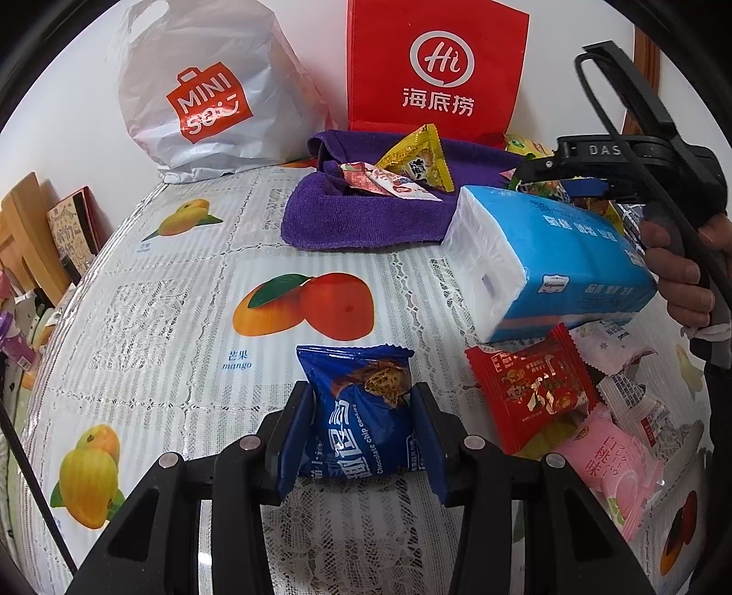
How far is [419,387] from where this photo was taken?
0.101 metres

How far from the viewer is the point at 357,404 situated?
3.91 inches

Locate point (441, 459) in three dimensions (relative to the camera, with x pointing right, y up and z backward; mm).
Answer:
(22, -38, -67)

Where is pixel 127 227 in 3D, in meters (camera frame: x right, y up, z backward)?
(-0.265, 0.103, -0.225)

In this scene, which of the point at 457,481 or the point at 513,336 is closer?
the point at 457,481

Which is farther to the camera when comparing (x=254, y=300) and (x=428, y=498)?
(x=254, y=300)

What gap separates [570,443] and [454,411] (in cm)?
6.2

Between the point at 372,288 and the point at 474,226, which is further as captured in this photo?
the point at 372,288

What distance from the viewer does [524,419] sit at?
10.4 cm

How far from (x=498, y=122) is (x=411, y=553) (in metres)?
0.447

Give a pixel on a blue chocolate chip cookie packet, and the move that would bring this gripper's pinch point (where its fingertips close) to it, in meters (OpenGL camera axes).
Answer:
[366,412], offset (0.002, 0.001, 0.033)

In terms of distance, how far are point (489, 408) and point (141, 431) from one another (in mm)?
171

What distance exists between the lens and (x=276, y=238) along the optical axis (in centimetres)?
20.0

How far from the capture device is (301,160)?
1.021ft

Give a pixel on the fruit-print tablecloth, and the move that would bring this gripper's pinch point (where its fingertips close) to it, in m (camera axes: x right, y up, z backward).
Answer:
[182,298], offset (-0.119, 0.048, -0.029)

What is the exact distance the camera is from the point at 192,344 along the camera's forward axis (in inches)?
5.44

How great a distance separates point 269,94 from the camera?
0.220 metres

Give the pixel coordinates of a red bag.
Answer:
(435, 68)

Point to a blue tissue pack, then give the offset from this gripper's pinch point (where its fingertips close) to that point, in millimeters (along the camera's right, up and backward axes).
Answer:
(549,256), offset (91, 65, 20)

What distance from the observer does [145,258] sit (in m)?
0.187

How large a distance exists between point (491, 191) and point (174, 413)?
0.215 meters

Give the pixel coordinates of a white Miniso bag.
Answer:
[201, 92]

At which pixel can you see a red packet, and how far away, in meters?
(525, 393), 0.108 meters
